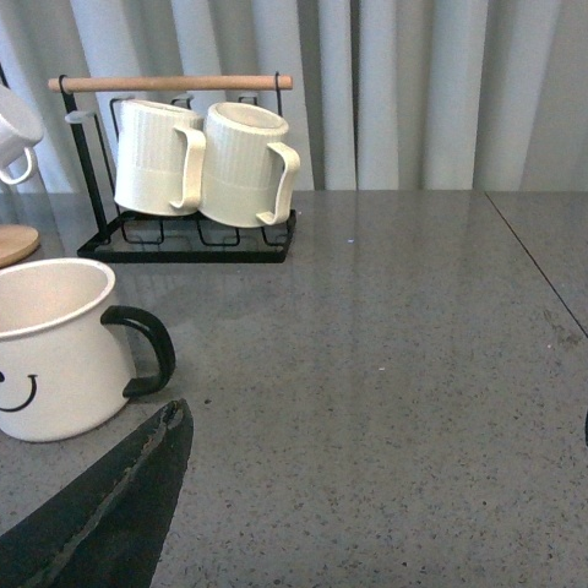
side shift to align with the cup located at (x=36, y=330) - left by 0.169 meters
sideways alignment to the small white mug located at (x=161, y=137) - left by 0.172 meters
gripper approach offset of the small white mug located at (x=161, y=137) - 0.393 meters
the cup located at (x=36, y=330) forward distance from tips along the gripper's axis - 0.141 meters
